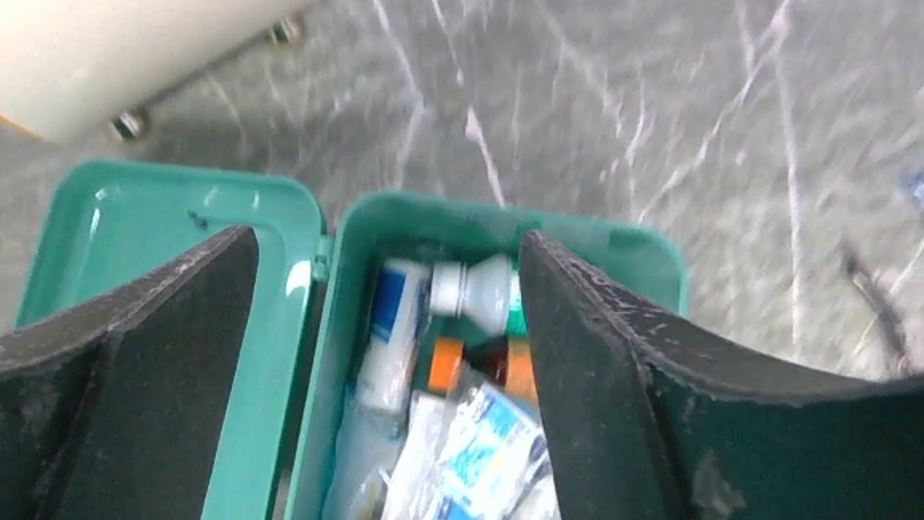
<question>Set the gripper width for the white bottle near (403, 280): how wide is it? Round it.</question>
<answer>3 cm.</answer>
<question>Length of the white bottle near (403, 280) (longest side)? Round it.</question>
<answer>8 cm.</answer>
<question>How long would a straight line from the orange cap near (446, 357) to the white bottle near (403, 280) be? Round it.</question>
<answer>5 cm.</answer>
